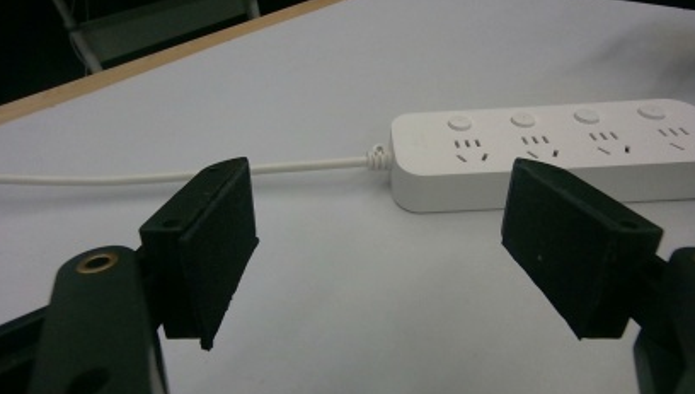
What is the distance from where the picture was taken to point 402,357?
0.555 feet

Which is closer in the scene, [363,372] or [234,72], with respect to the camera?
[363,372]

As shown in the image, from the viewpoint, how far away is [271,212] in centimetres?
24.6

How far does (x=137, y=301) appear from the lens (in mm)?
61

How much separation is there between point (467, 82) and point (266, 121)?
0.634 feet

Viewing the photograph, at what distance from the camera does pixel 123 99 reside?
15.15 inches

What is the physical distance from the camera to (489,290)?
190 millimetres

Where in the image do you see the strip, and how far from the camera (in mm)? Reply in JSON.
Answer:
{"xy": [554, 150], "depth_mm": 221}

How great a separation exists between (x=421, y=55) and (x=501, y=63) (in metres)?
0.084

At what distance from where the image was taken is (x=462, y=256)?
207 mm

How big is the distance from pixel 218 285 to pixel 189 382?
0.112 metres

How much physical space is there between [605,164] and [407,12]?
0.391 metres

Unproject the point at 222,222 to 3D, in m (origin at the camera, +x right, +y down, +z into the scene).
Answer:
(-0.030, 0.006, 0.088)

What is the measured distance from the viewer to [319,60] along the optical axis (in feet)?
1.369

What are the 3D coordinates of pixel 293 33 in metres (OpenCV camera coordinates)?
(-0.071, -0.215, 0.487)

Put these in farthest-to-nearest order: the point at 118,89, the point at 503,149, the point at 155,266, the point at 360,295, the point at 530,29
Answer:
the point at 530,29 → the point at 118,89 → the point at 503,149 → the point at 360,295 → the point at 155,266

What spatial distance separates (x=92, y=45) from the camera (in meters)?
1.556

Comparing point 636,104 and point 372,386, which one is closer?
point 372,386
